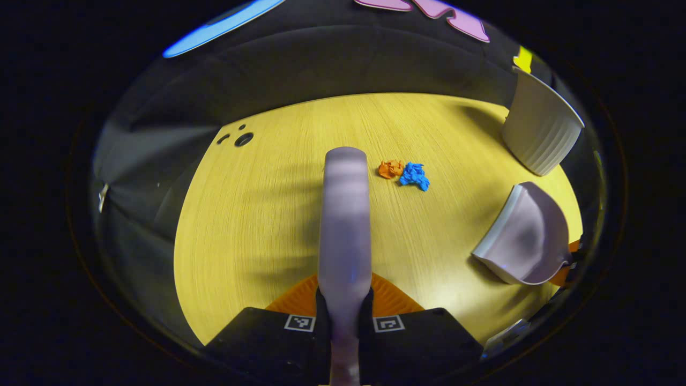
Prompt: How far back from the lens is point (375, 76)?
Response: The range from the camera to point (375, 76) is 30.1 cm.

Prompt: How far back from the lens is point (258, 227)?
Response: The range from the camera to point (258, 227) is 22.1 cm.

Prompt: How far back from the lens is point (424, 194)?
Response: The range from the camera to point (424, 194) is 22.2 cm.

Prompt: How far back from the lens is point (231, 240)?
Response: The range from the camera to point (231, 240) is 21.3 cm.

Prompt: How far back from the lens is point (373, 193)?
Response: The range from the camera to point (373, 193) is 23.2 cm.

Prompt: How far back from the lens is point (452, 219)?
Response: The range from the camera to point (452, 219) is 19.7 cm.

